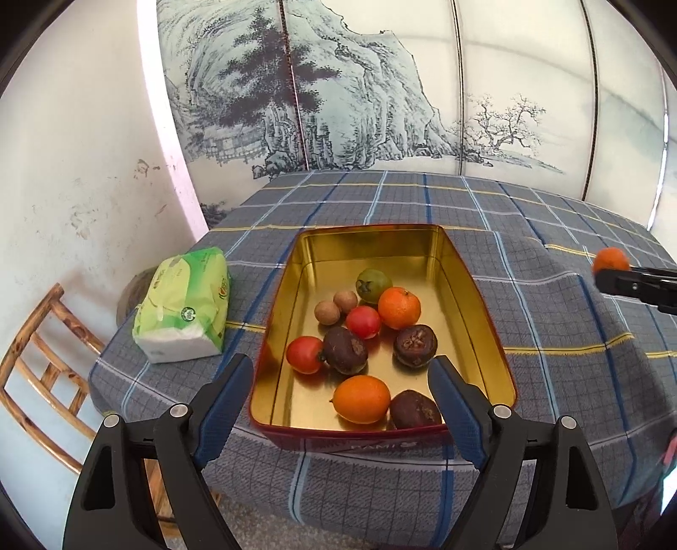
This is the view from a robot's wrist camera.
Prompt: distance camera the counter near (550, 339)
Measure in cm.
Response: 20.4

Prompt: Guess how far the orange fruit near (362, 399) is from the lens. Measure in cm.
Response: 16.3

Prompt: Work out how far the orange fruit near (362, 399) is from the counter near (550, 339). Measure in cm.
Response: 21.4

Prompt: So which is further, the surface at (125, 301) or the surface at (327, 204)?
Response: surface at (125, 301)

